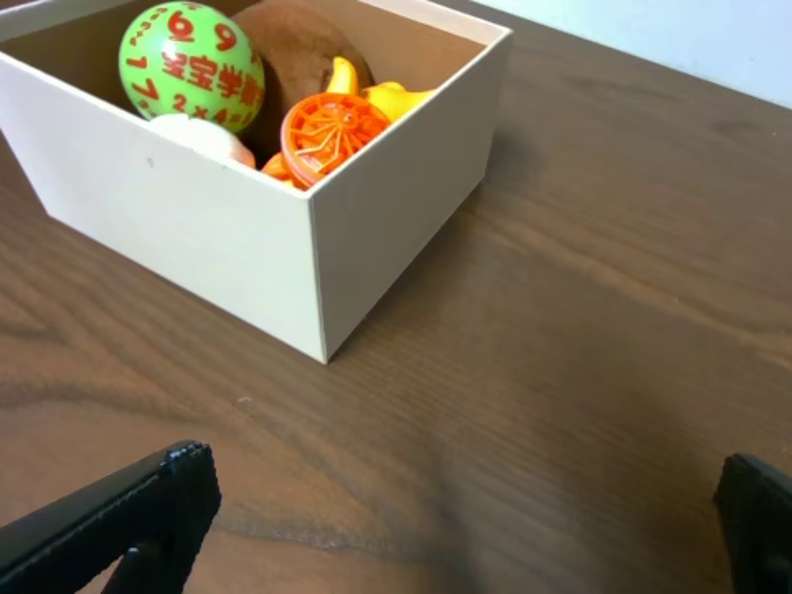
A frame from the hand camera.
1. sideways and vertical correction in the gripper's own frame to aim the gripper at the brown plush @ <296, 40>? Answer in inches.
To center the brown plush @ <296, 40> on the tool axis, the gripper moves 3.7 in left and 3.0 in up.
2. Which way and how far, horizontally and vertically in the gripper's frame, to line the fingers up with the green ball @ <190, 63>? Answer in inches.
To line the gripper up with the green ball @ <190, 63> in its own frame, it should move 5.0 in left and 2.6 in up.
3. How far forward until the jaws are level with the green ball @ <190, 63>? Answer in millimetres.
The approach-axis offset between the TCP and the green ball @ <190, 63> is 197 mm.
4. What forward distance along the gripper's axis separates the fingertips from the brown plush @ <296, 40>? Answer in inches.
Along the gripper's pointing direction, the brown plush @ <296, 40> lies ahead of the fingertips by 10.1 in.
